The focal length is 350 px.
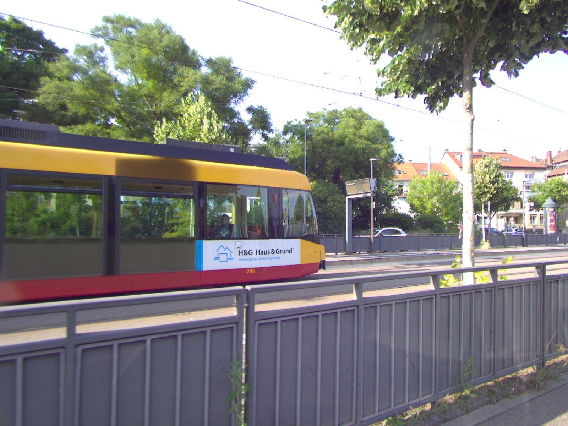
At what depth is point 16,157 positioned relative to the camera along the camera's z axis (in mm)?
6349

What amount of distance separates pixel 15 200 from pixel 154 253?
364 centimetres

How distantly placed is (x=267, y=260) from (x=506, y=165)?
7555cm

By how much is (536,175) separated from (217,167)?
8113 centimetres

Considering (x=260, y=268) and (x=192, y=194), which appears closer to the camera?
(x=192, y=194)

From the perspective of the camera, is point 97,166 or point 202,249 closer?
point 97,166

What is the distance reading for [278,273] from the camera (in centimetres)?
883

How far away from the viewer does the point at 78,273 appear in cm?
666

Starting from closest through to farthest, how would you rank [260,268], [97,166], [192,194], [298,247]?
[97,166] < [192,194] < [260,268] < [298,247]

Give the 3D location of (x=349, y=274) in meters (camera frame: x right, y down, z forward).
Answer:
(2.08, 1.88, 11.07)

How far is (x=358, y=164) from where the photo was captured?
2892 cm

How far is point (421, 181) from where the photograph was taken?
41100 mm

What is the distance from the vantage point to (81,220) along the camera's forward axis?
6.74 metres

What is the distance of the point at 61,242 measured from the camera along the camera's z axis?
6.57m

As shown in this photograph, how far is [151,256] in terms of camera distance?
23.9 ft

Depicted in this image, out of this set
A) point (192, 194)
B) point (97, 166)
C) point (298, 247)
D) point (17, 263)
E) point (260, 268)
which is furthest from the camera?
point (298, 247)

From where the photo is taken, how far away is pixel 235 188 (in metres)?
10.7

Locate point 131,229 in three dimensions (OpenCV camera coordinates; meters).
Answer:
(-3.18, 0.32, 7.36)

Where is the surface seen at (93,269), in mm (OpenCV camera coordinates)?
(-3643, 1045, 6790)

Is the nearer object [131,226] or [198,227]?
[131,226]

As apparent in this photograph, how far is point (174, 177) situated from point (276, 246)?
9.67ft

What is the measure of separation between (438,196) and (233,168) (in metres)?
36.4

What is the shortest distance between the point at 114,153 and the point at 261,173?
10.7ft
